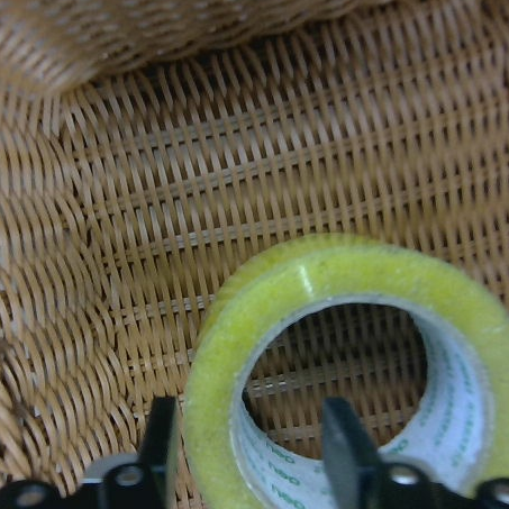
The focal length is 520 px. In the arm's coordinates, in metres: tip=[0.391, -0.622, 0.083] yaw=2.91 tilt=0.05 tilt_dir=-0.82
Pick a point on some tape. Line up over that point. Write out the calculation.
Tape: at (476, 419)
Where the gripper would land: (246, 400)
Gap right in the picture ≈ 0.085 m
Gap up in the picture ≈ -0.010 m
Picture right, in the arm's axes = (cos(yaw), sin(yaw)) = (cos(2.91), sin(2.91)) = (-0.973, 0.230)
Picture up, in the arm's axes = (-sin(yaw), cos(yaw)) = (-0.230, -0.973)
Move = gap right × picture right + gap up × picture up = 0.085 × (-0.973, 0.230) + (-0.010) × (-0.230, -0.973) = (-0.080, 0.029) m
Target = tip + move = (0.391, -0.622) + (-0.080, 0.029) = (0.311, -0.593) m
Length of the move = √((-0.080)² + 0.029²) = 0.085 m
Lined up to begin with (within 0.02 m)? 0.085 ≥ 0.02, so no
